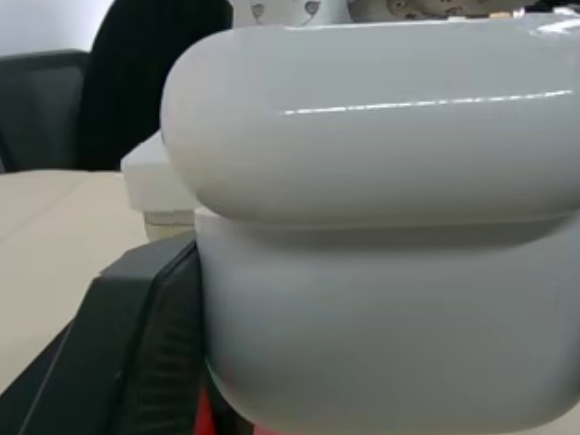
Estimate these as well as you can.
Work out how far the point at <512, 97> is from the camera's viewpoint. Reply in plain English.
Along the camera's viewing axis, the point at <512, 97> is 75 mm out.
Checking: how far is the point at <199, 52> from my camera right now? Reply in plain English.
The camera is separated from the point at <199, 52> by 84 mm.
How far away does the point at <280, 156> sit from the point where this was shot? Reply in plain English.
The point at <280, 156> sits 77 mm from the camera.
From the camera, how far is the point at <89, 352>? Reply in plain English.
In camera coordinates, the point at <89, 352> has a depth of 71 mm.
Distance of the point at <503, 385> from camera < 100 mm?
Yes
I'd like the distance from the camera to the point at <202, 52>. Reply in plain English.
From where the picture was taken, the point at <202, 52> is about 83 mm away.
